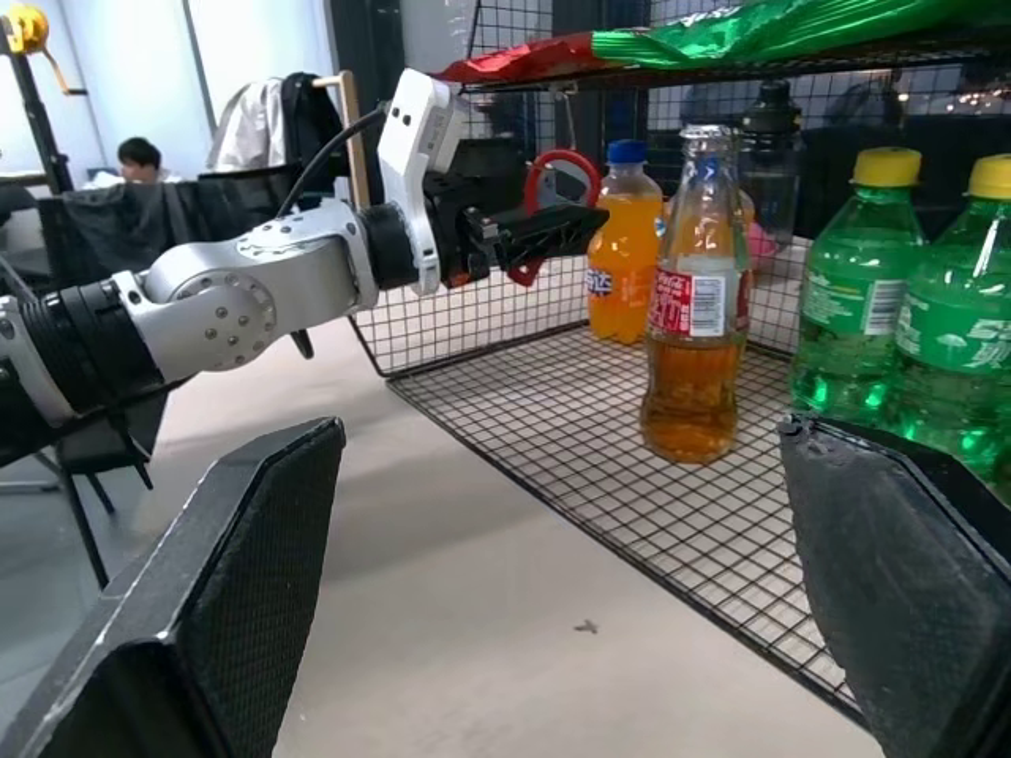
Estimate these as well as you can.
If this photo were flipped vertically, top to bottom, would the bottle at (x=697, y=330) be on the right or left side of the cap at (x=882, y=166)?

left

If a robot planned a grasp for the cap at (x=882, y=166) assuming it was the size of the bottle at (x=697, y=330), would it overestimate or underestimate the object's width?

overestimate

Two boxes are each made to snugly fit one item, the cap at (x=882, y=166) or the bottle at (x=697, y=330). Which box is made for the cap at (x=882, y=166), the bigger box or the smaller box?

the smaller box

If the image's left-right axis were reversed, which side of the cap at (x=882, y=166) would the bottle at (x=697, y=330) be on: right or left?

right

